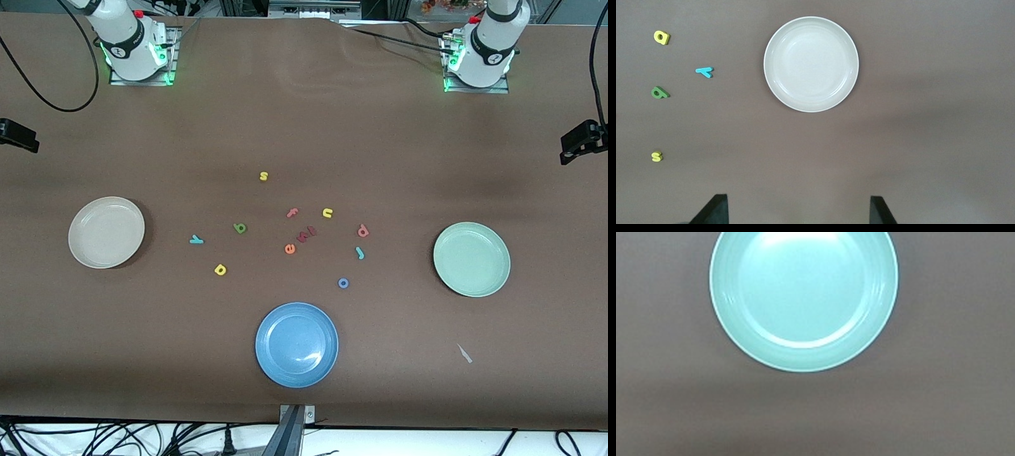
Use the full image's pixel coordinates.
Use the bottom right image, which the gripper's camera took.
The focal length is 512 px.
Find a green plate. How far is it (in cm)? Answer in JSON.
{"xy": [803, 277], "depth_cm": 55.6}
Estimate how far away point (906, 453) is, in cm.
59.1
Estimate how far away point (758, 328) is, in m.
0.562
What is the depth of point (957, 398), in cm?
58.2
